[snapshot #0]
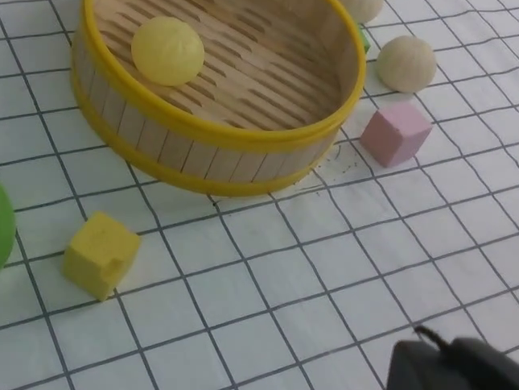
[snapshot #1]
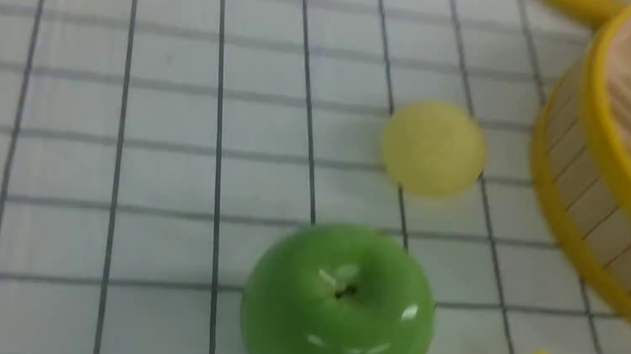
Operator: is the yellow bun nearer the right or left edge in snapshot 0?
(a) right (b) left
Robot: (b)
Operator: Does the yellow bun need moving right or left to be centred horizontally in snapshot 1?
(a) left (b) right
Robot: (a)
